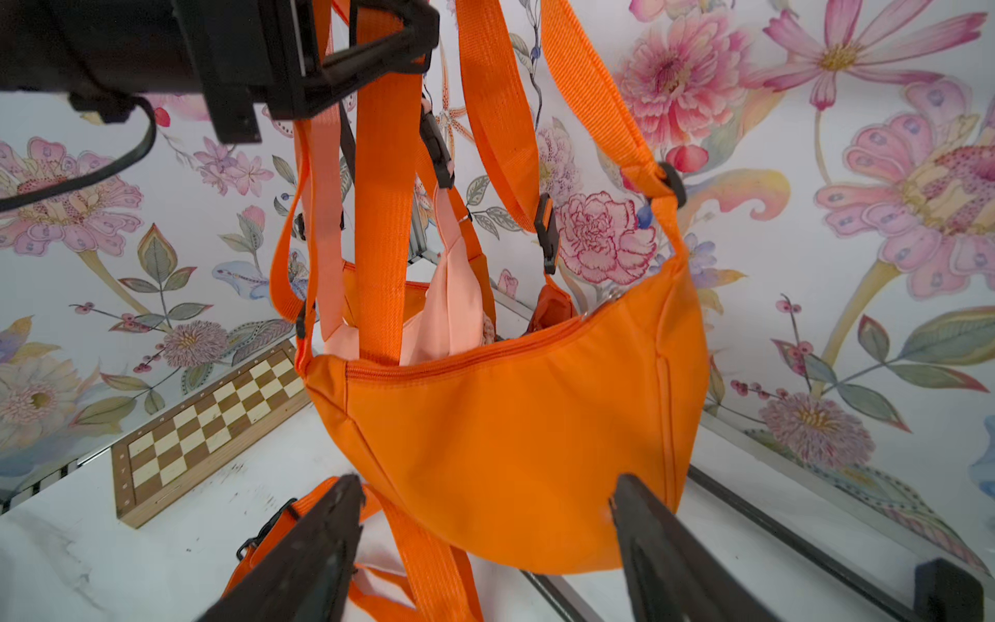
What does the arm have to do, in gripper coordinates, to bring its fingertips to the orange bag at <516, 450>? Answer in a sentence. Shift 1.5 centimeters to the right, 6.0 centimeters down and 6.7 centimeters forward.
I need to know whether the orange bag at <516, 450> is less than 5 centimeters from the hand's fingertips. nope
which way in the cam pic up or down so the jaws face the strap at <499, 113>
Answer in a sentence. In the gripper's camera frame, the direction toward the strap at <499, 113> is up.
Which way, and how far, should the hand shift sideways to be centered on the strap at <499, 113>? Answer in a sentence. The side offset from the fingertips to the strap at <499, 113> works out to 0.8 centimeters to the right.
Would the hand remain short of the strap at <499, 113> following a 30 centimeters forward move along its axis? nope
